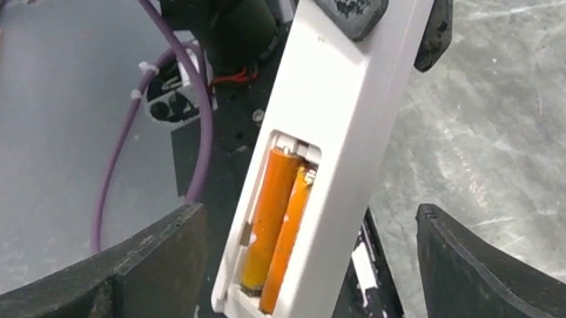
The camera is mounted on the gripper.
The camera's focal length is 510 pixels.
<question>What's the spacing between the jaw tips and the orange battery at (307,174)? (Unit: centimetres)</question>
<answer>1.3 cm away.</answer>
